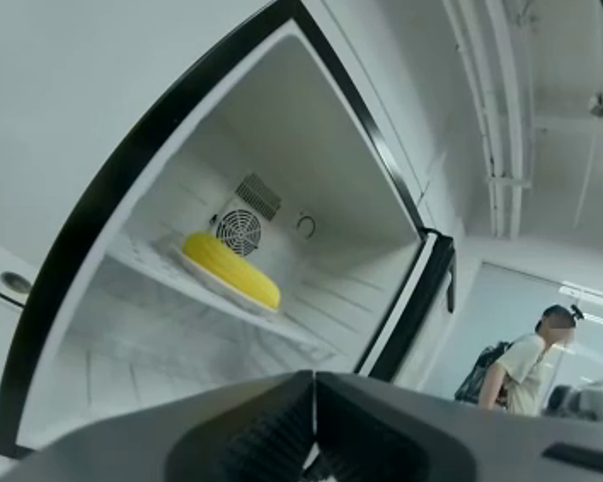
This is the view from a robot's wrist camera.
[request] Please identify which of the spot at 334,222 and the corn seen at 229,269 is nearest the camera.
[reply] corn seen at 229,269
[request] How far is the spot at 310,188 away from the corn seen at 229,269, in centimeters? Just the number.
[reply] 21.6
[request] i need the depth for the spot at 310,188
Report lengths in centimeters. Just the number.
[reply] 44.4
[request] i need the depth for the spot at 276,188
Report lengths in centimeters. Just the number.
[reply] 45.9
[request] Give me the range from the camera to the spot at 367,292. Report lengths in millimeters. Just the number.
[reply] 423
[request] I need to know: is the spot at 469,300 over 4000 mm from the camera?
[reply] No
